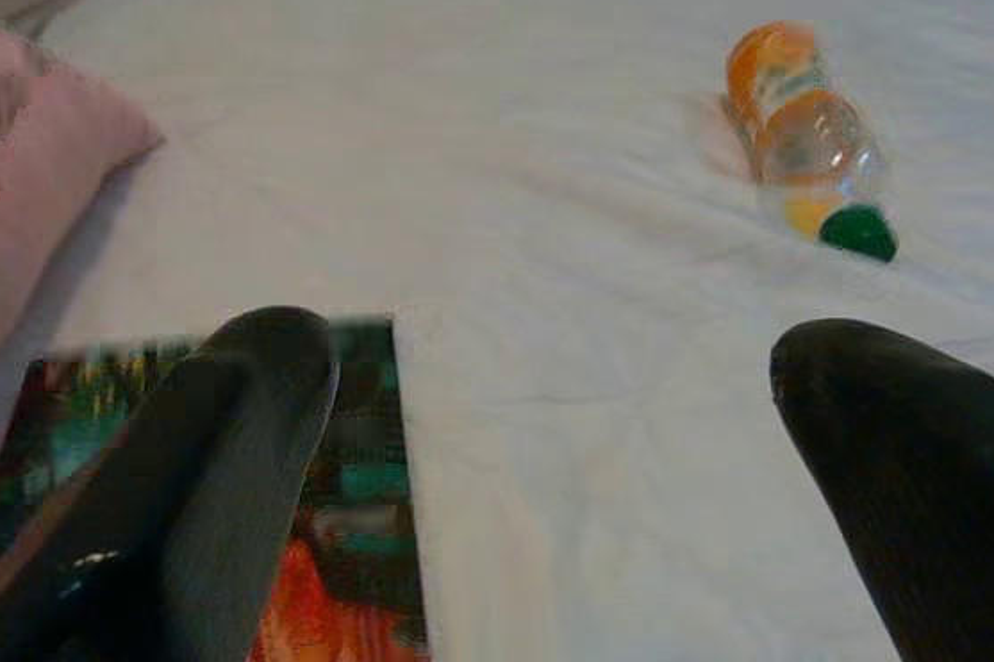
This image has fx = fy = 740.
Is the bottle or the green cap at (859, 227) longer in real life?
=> bottle
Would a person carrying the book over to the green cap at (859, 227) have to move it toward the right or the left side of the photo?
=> right
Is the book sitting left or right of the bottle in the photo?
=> left
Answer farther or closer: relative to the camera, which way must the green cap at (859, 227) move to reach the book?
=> closer
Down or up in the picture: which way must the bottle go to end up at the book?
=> down
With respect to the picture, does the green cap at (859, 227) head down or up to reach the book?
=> down
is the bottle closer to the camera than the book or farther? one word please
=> farther
